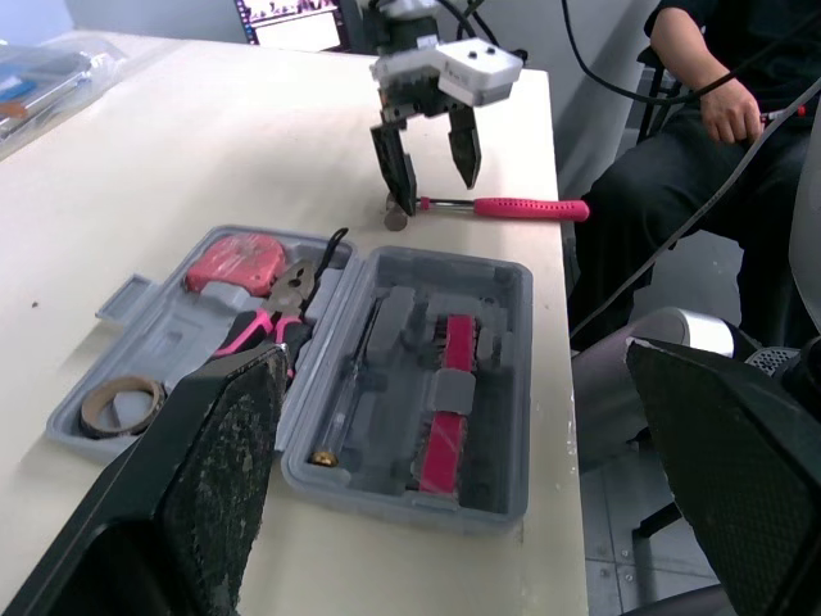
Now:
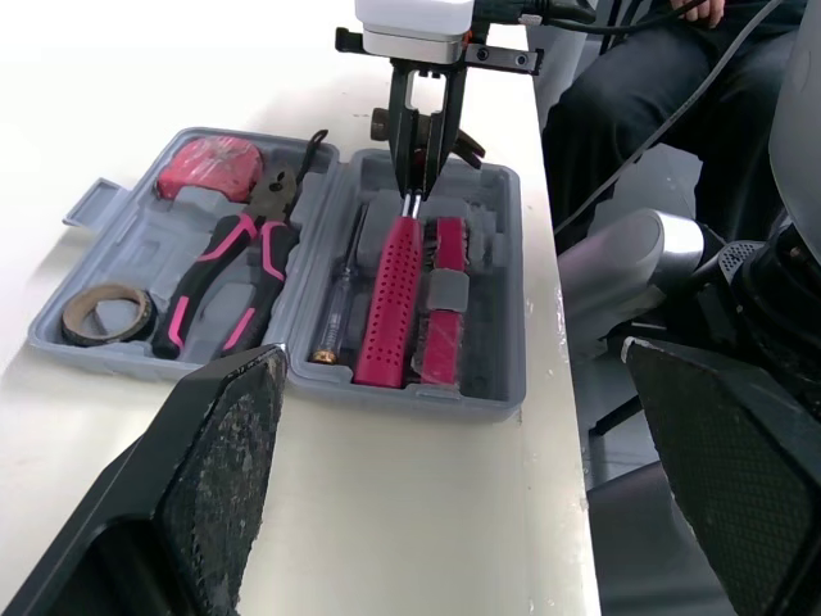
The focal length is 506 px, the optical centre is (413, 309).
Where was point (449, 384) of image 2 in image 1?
[447, 493]
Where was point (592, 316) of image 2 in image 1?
[617, 417]
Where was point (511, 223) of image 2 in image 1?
[521, 323]
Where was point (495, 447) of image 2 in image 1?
[495, 564]
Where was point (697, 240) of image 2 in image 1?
[726, 342]
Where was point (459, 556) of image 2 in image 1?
out of view
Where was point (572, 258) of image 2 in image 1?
[596, 354]
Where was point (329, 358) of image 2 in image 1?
[328, 460]
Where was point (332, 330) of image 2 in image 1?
[335, 430]
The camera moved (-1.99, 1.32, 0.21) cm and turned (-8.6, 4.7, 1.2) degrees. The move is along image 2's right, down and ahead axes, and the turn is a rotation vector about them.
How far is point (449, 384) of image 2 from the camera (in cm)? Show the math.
Match in image 1: (447, 493)
Lens distortion: small
Corrected for the turn = (447, 493) rotated by (8.6, -4.7, -1.2) degrees = (408, 410)
Parallax in x = 408 − 449 = -41 px
Pixels from centre = 408 − 413 = -5 px
Depth = (focal length × move right − pixels from centre × move ahead) ÷ parallax = (506 × (-1.99) − (-5) × 0.21) ÷ (-41) = (-1006.94 − (-1.05)) ÷ (-41) = -1005.89 ÷ (-41) = 24.5 cm
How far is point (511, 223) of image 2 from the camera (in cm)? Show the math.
Match in image 1: (521, 323)
Lens distortion: small
Corrected for the turn = (521, 323) rotated by (8.6, -4.7, -1.2) degrees = (478, 245)
Parallax in x = 478 − 511 = -33 px
Pixels from centre = 478 − 413 = 65 px
Depth = (focal length × move right − pixels from centre × move ahead) ÷ parallax = (506 × (-1.99) − 65 × 0.21) ÷ (-33) = (-1006.94 − 13.65) ÷ (-33) = -1020.59 ÷ (-33) = 30.9 cm
